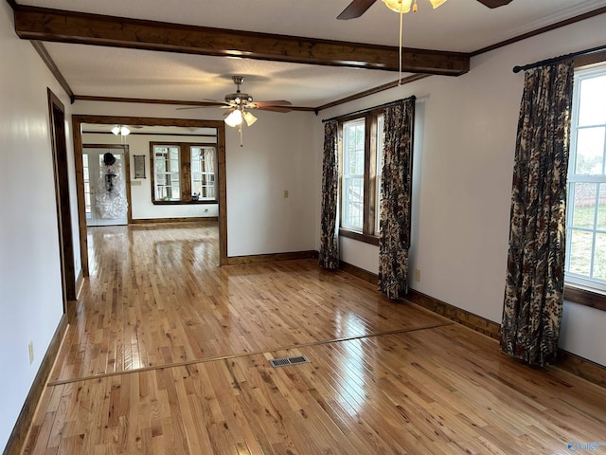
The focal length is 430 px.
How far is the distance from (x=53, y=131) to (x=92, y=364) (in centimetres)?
223

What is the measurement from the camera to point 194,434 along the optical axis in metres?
2.44

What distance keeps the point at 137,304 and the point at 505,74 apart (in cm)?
432

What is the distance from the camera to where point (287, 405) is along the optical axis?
276 cm

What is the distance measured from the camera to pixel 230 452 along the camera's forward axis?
89.9 inches

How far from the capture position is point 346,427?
2521 millimetres

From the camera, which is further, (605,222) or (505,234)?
(505,234)

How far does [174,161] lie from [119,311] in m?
8.30

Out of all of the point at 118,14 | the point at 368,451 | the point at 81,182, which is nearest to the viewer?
the point at 368,451

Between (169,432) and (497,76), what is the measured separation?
3.63 metres

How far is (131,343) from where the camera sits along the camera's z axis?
3.75m

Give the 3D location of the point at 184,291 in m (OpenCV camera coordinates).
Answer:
(-1.49, 0.80, 5.43)

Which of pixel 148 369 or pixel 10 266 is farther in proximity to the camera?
pixel 148 369

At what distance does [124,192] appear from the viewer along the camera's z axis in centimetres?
1178

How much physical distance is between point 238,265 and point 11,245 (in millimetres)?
4560

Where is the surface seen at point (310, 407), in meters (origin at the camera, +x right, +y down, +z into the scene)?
(0.04, 1.13, 2.74)

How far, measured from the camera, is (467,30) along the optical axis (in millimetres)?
3258

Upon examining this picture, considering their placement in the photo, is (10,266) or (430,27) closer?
(10,266)

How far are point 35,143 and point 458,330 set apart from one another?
12.8 ft

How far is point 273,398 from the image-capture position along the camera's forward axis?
284cm

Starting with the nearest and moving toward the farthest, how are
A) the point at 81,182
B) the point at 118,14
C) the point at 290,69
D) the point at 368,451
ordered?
1. the point at 368,451
2. the point at 118,14
3. the point at 290,69
4. the point at 81,182

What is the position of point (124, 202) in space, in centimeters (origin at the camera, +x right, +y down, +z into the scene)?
(-485, -68, 1178)

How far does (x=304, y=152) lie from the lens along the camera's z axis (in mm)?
7188
